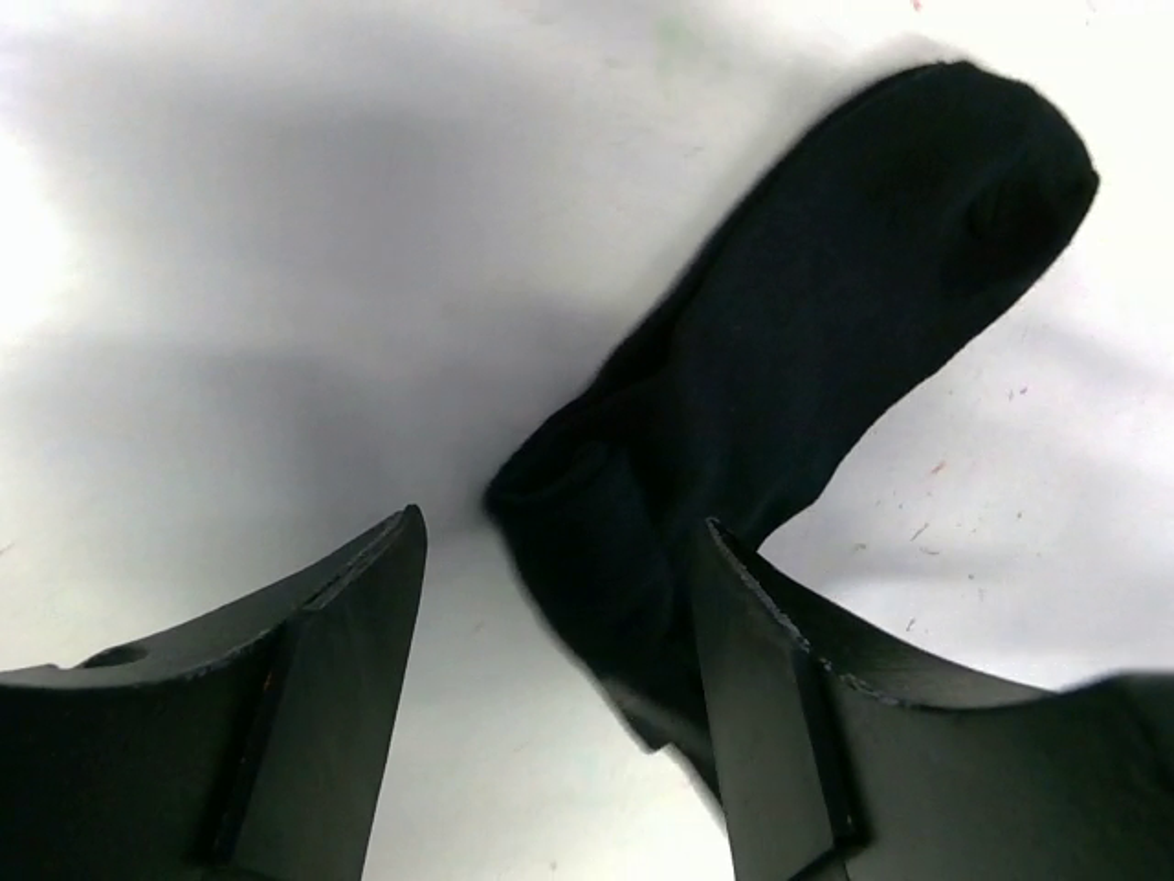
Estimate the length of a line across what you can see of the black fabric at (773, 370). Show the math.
Actual size ≈ 17.5 cm
Opposite edges: (567, 645), (994, 76)
Size in the image = √((994 - 567)² + (645 - 76)²) = 711 px
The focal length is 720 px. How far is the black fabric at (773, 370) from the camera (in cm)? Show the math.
Depth = focal length · actual size / size in the image = 720 · 17.5 / 711 = 17.7 cm
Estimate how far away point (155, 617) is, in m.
0.145
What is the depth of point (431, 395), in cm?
15.0
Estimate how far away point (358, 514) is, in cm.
15.5
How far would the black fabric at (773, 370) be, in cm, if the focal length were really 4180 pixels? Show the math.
Depth = focal length · actual size / size in the image = 4180 · 17.5 / 711 = 102.9 cm
